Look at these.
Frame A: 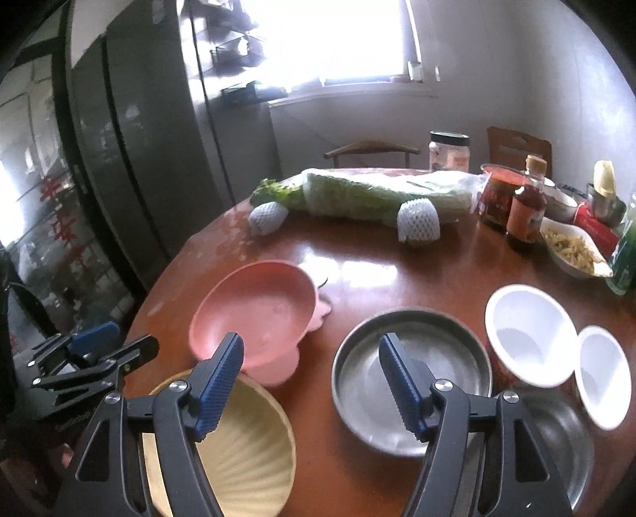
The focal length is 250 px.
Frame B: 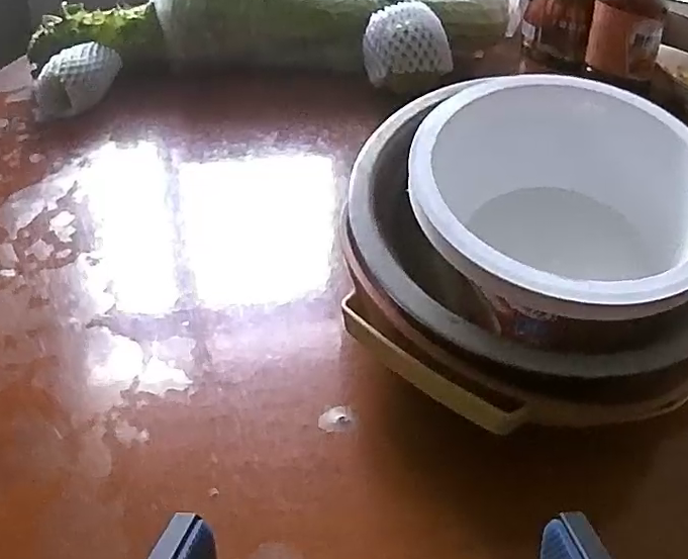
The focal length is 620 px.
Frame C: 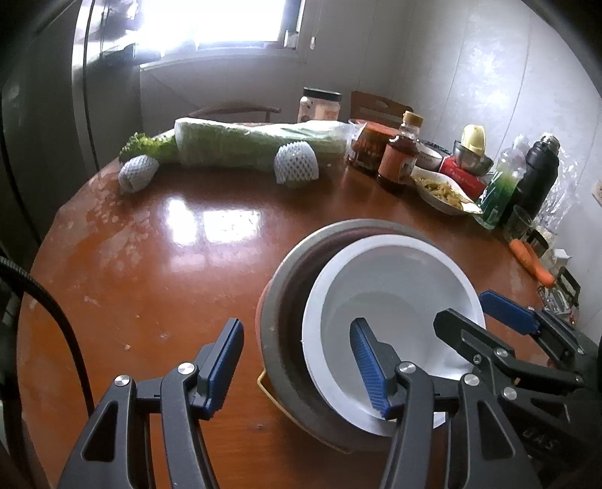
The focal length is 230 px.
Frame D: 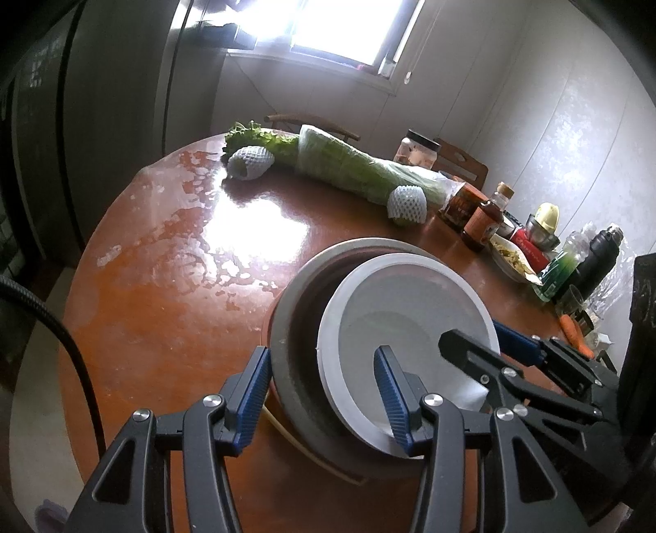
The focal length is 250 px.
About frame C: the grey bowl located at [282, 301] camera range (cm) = 12
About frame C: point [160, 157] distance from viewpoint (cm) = 29
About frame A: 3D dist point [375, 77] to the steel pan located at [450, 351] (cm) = 140
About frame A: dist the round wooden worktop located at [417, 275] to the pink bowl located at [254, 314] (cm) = 21
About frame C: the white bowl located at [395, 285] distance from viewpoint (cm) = 15
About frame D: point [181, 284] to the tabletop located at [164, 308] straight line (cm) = 3
